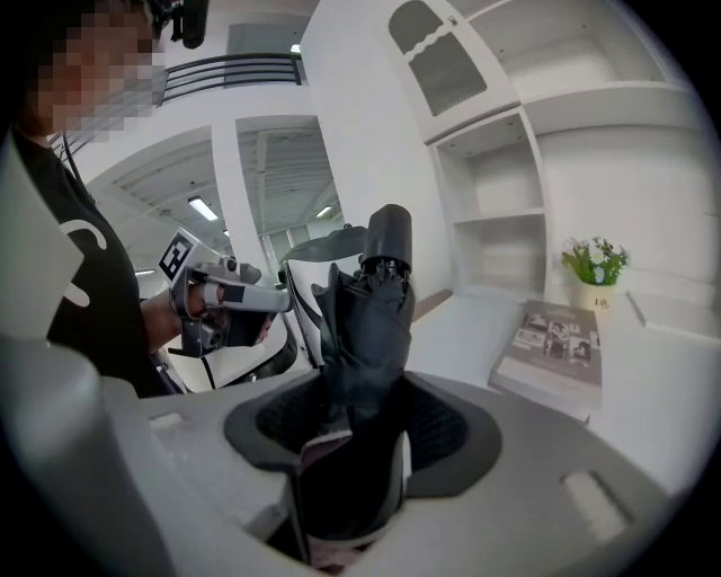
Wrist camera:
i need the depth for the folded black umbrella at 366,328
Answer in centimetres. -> 9.4 centimetres.
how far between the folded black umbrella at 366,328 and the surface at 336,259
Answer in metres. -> 0.670 metres.
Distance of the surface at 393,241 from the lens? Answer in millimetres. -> 117 millimetres.
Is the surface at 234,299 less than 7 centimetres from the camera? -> No.
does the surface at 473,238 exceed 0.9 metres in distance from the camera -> No.
